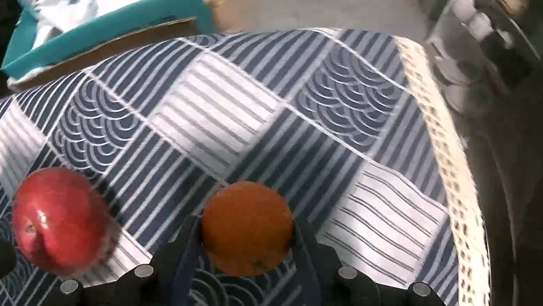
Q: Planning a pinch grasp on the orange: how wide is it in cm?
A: 4.0 cm
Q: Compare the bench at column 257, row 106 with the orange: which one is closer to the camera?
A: the orange
